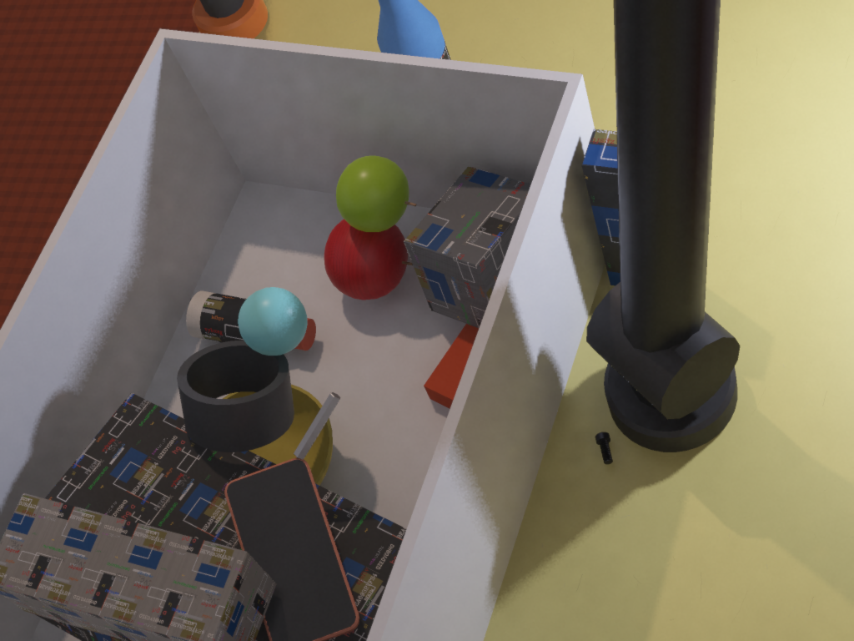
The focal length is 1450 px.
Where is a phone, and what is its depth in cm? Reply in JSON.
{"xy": [293, 552], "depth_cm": 111.6}
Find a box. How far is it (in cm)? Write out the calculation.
Pixel: (466, 243)
Endpoints: (432, 310), (482, 170)
Span in pixels = √((482 − 432)² + (310 − 170)²) = 149 px
True span ≈ 13.4 cm
Distance from the camera = focal length × true span / span in pixels = 1450 × 13.4 / 149 = 130.4 cm
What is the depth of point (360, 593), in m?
1.124
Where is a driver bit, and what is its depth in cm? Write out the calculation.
Pixel: (317, 426)
Endpoints: (297, 458), (336, 394)
Span in pixels = √((336 − 297)² + (458 − 394)²) = 75 px
True span ≈ 6.1 cm
Distance from the camera = focal length × true span / span in pixels = 1450 × 6.1 / 75 = 117.9 cm
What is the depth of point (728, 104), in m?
1.399
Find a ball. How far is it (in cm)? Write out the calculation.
Pixel: (273, 321)
Endpoints: (238, 321), (307, 321)
Span in pixels = 307 − 238 = 69 px
True span ≈ 5.6 cm
Distance from the camera = focal length × true span / span in pixels = 1450 × 5.6 / 69 = 117.7 cm
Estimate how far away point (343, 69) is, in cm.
126.1
